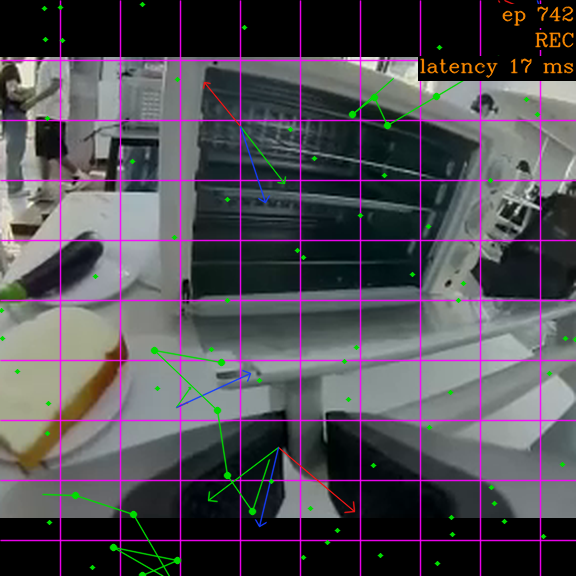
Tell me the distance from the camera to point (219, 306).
31.2 centimeters.
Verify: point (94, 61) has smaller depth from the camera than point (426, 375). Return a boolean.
False
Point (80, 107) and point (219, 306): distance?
442.4 centimeters.
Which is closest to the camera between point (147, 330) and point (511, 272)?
Point (147, 330).
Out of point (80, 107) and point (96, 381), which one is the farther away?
Point (80, 107).
